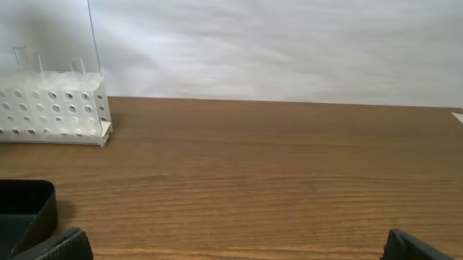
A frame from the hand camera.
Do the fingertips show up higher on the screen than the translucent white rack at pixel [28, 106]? no
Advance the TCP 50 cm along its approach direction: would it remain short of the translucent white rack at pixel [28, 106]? no
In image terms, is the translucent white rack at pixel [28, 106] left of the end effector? yes
